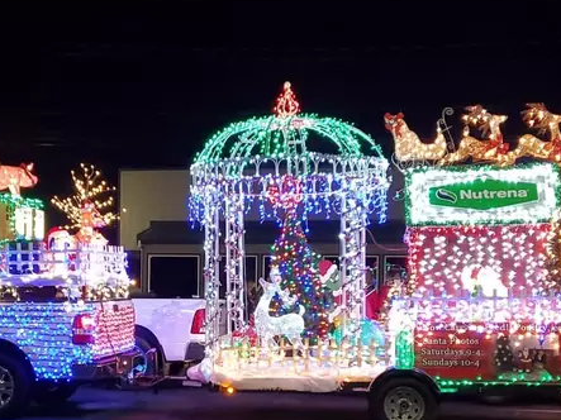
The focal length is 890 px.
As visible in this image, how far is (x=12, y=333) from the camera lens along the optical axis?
361 inches

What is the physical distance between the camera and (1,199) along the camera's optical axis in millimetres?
10175

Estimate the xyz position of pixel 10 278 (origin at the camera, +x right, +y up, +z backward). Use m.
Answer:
(-2.91, -0.74, -9.45)

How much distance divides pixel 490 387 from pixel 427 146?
2541 mm

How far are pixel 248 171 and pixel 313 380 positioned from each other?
441 inches

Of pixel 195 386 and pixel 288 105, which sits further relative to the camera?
pixel 195 386

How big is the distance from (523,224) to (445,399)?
196 cm

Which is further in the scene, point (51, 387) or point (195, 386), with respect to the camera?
point (195, 386)

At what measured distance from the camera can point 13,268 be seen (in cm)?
949

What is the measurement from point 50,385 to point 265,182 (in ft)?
10.8

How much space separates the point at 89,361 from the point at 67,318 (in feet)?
1.65

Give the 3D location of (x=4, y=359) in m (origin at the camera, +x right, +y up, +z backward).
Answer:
(-2.89, -1.57, -9.15)

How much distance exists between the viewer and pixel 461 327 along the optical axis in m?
8.35

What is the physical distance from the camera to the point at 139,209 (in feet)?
71.8

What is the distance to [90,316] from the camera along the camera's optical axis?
9248 millimetres

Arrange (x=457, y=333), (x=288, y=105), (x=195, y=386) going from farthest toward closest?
(x=195, y=386)
(x=288, y=105)
(x=457, y=333)

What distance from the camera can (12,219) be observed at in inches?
408

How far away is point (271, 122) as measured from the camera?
9.84 meters

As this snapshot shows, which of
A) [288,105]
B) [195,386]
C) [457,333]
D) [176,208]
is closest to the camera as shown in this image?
[457,333]

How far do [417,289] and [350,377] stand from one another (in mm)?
1308

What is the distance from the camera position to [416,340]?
330 inches

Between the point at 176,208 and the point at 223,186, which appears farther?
the point at 176,208

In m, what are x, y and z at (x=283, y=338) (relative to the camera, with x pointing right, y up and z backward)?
(0.03, -1.52, -10.48)
